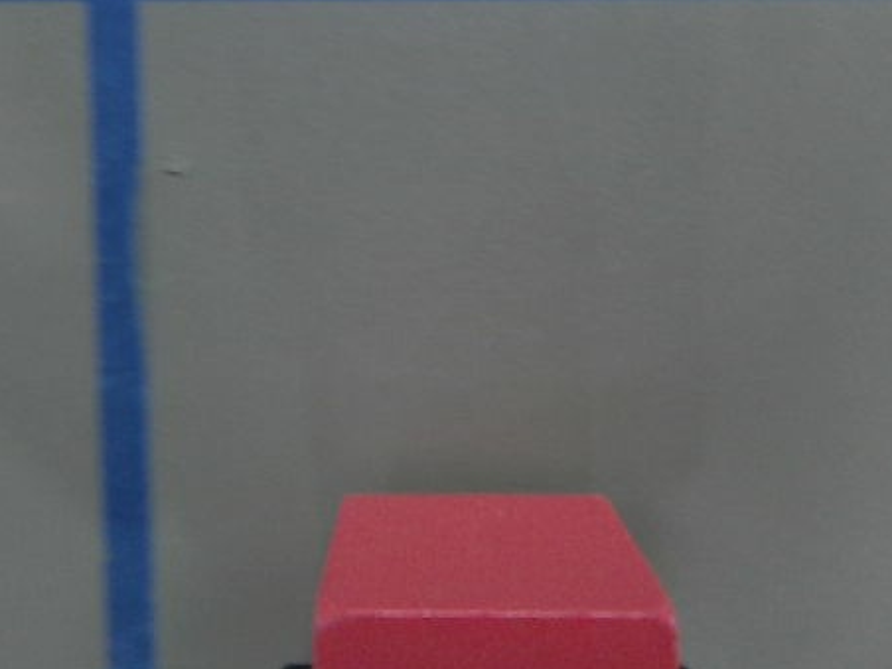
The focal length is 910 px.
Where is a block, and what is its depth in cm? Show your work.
Location: (452, 593)
Endpoints: (320, 594), (666, 594)
Apparent size = 666 - 320 = 346 px
True size ≈ 5.0 cm
Depth = focal length · true size / apparent size = 910 · 5.0 / 346 = 13.2 cm
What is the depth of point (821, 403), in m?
0.18
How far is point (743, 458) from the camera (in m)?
0.18
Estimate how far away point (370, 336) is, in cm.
18.4
